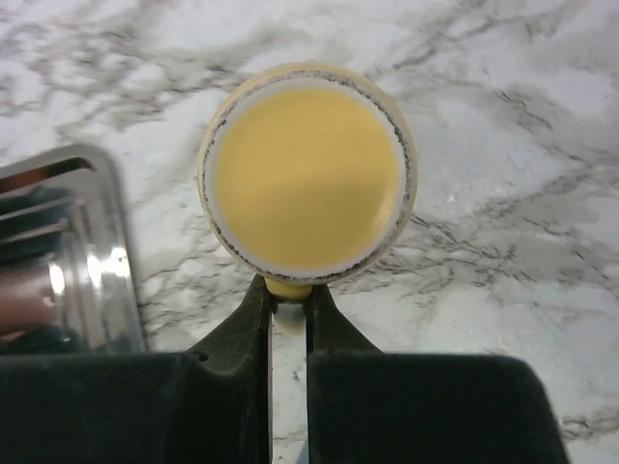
Prompt: Express, in the camera's frame, the shift needed to bring the metal tray @ 61,215 to the location of the mug @ 308,155: left/right, up/down, forward/back.
Response: right 9.1 in, up 0.1 in, back 10.0 in

Prompt: Is the mug narrow enough to fit in a gripper that opens to 1.7 in? Return a boolean.
Response: false

